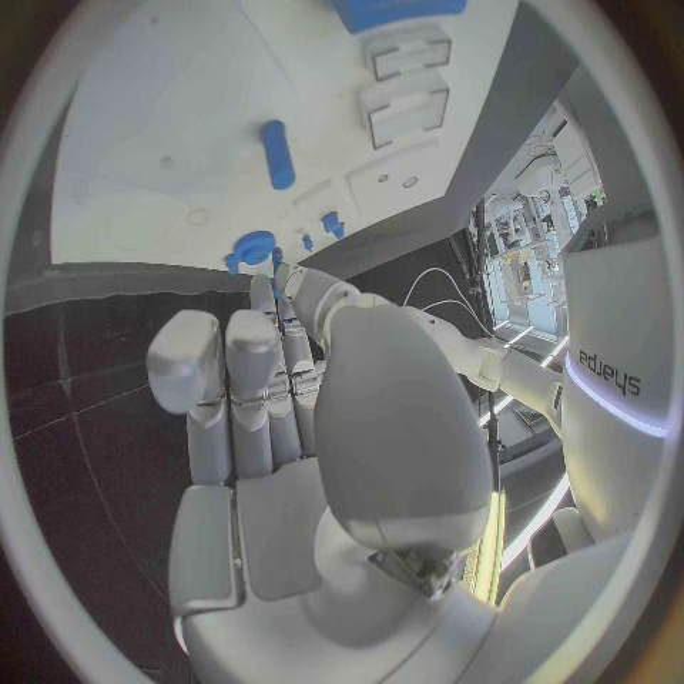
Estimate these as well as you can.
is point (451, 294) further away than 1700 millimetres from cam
No
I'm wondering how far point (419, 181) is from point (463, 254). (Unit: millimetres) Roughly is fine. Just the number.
587
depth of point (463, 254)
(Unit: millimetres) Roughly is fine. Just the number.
654
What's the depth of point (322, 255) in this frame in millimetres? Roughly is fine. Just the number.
424
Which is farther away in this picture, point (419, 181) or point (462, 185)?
point (462, 185)
